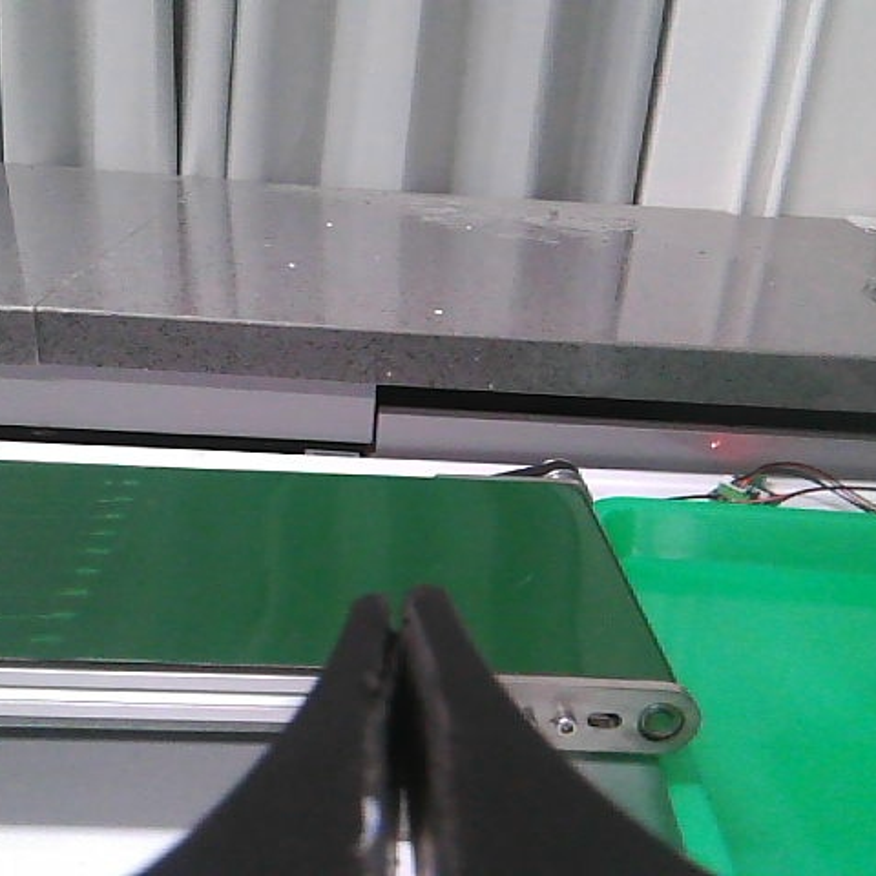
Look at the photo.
Left or right of the gripper: the green tray near (820, 630)? -> Right.
How far forward along the gripper's pointing direction does the green tray near (820, 630) sit relative to the gripper's fingertips? -> ~305 mm.
